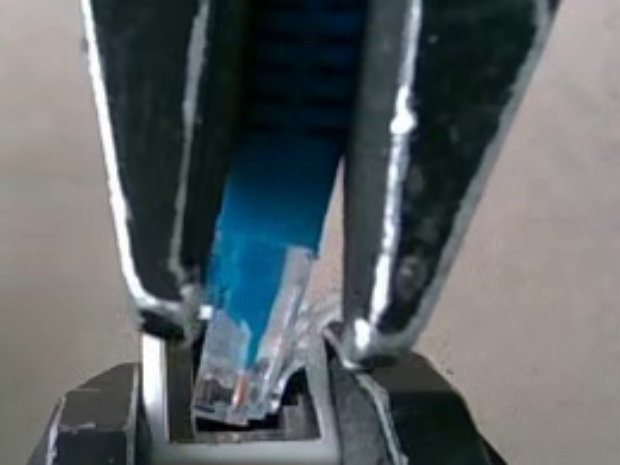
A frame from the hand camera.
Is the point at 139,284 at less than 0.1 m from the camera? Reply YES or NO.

YES

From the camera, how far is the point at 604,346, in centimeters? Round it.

about 15 cm

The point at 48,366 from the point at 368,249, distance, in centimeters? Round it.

about 8 cm

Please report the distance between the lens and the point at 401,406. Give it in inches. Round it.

about 3 in

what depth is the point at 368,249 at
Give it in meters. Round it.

about 0.06 m

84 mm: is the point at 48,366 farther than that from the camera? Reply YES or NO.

YES

